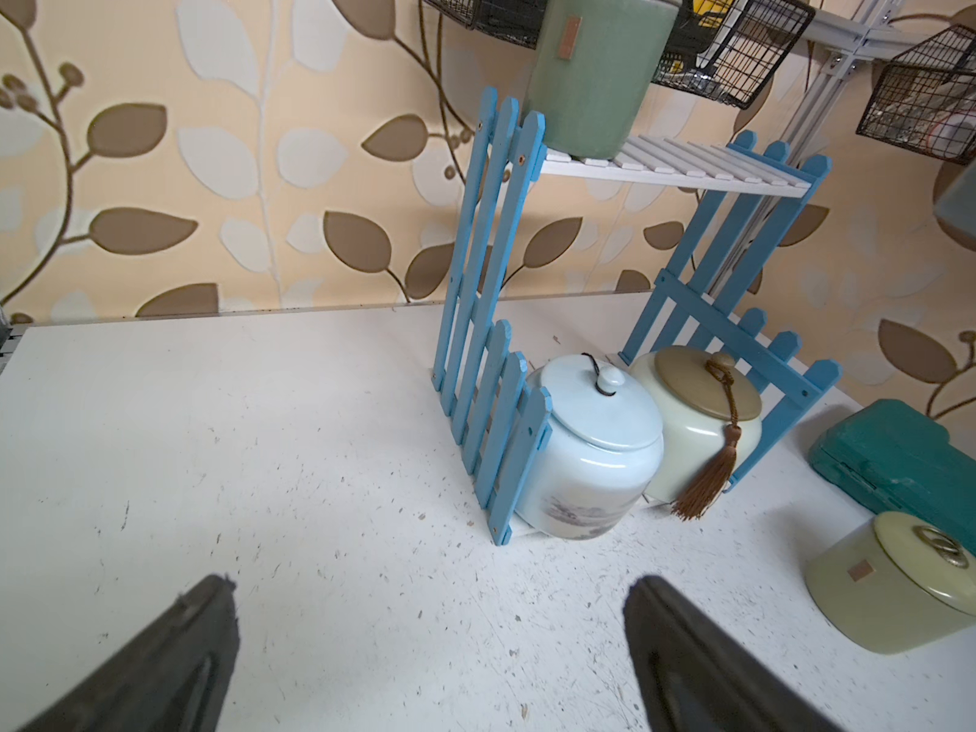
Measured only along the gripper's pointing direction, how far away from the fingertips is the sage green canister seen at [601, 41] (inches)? about 9.1 inches
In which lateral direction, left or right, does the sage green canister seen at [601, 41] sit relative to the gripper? right
